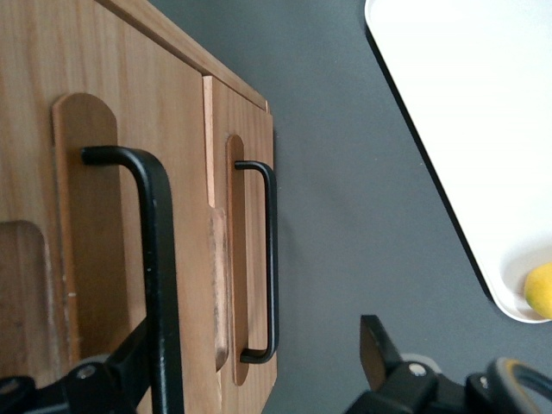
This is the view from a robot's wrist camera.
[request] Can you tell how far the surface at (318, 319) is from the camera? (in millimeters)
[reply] Looks like 402 mm.
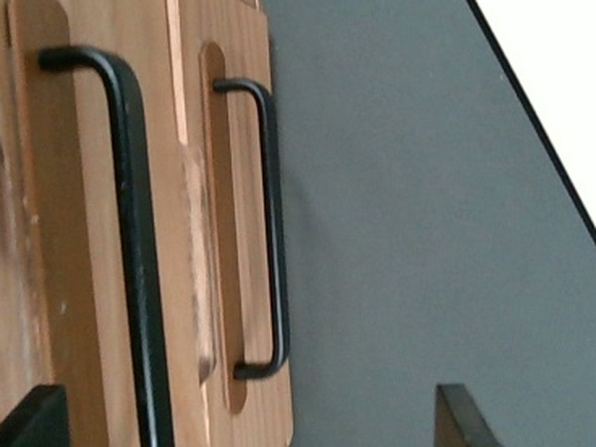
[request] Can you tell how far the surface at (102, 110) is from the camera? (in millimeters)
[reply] Looks like 237 mm.
